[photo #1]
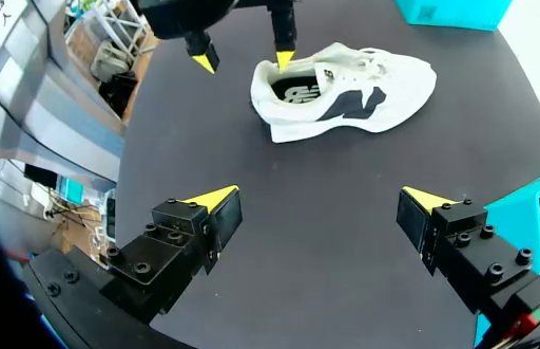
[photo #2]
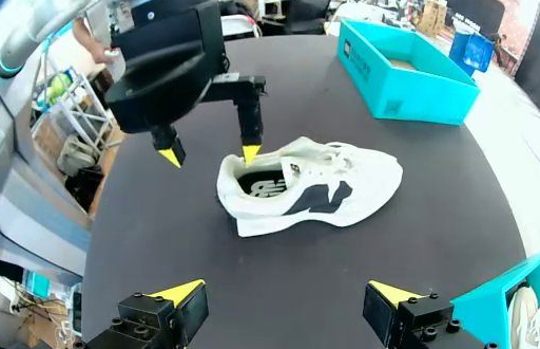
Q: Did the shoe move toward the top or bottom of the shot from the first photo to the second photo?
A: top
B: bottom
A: B
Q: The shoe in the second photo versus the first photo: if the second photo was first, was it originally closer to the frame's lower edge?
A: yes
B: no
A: A
